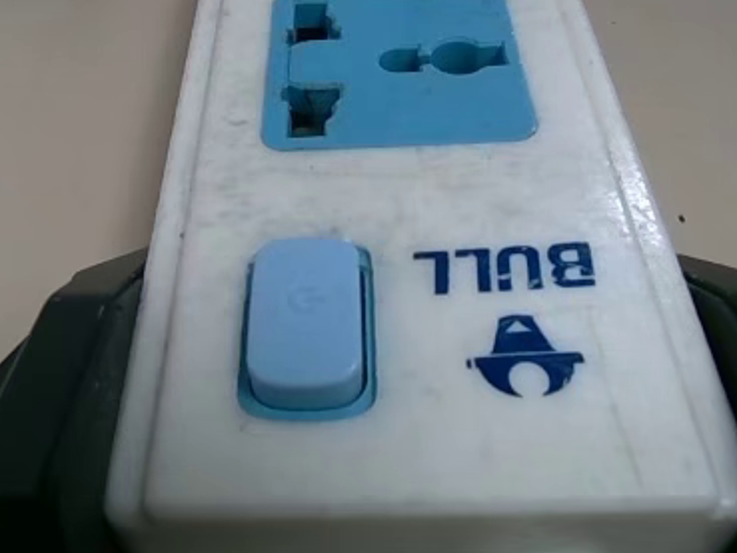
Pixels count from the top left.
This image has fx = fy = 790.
Prompt: For my depth test, please say which of the point at (x=256, y=448) and the point at (x=238, y=6) is the farther object.
Response: the point at (x=238, y=6)

Prompt: For my depth test, please say which of the point at (x=64, y=70) and the point at (x=324, y=186) is the farther object.
Response: the point at (x=64, y=70)

Prompt: Report the depth value at the point at (x=542, y=372).
Response: 7.3 cm

